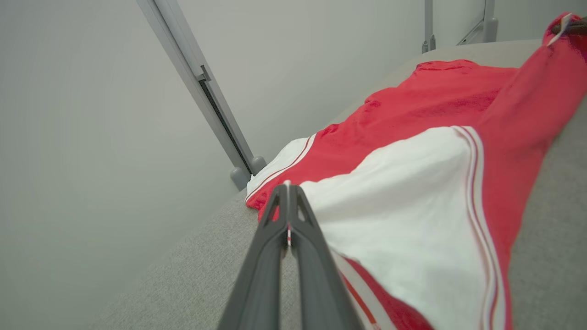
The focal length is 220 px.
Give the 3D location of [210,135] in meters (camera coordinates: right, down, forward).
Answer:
(-0.210, -0.100, 0.565)

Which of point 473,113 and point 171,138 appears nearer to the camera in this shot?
point 473,113

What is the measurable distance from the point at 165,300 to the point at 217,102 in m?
0.446

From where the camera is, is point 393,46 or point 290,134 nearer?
point 290,134

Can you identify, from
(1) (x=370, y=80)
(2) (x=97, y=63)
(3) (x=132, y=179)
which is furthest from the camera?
(1) (x=370, y=80)

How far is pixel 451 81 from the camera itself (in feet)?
1.081

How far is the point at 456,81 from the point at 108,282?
81.1 centimetres

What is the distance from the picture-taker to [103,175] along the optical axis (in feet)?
1.471

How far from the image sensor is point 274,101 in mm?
632

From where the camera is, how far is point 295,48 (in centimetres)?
61.9

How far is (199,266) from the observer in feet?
0.774

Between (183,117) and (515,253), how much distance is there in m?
0.577

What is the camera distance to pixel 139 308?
22.2 centimetres

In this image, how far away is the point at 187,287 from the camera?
0.217m

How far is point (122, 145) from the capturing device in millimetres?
454

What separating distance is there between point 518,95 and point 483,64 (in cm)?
25.3

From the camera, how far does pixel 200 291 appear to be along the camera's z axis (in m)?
0.207

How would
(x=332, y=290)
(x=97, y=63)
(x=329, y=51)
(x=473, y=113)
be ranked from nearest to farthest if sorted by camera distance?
1. (x=332, y=290)
2. (x=473, y=113)
3. (x=97, y=63)
4. (x=329, y=51)

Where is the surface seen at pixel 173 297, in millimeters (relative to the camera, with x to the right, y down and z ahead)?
(-118, 119, 214)

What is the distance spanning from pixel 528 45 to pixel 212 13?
0.622m

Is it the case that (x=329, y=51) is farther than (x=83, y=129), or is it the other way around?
(x=329, y=51)

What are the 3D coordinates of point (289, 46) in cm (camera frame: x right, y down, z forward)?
(-1.1, -35.3, 60.7)

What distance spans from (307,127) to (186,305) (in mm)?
622
